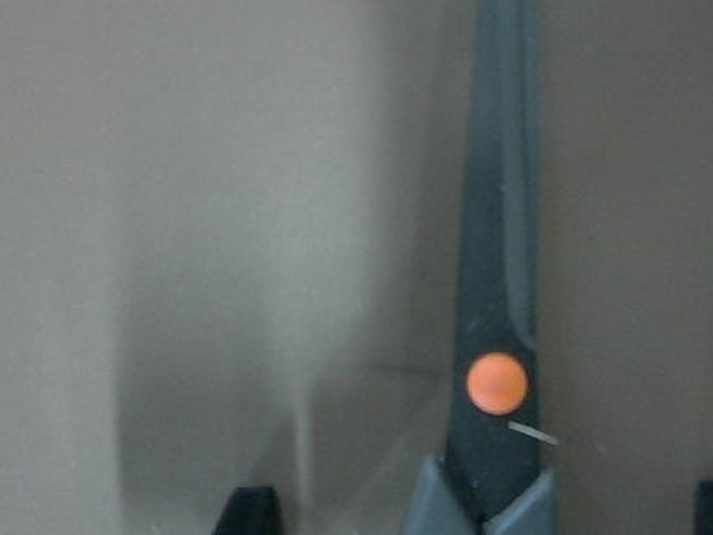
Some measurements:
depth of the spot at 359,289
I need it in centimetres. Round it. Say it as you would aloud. fourteen centimetres
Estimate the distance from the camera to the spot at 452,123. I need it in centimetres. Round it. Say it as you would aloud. fourteen centimetres
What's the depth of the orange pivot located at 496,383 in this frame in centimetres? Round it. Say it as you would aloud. fourteen centimetres
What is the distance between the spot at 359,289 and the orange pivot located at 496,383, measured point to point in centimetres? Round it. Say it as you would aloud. three centimetres
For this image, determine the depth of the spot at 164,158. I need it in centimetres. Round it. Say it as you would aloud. fourteen centimetres
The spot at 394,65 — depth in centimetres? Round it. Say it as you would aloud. fourteen centimetres
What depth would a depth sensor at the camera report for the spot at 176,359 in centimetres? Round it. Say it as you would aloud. fifteen centimetres
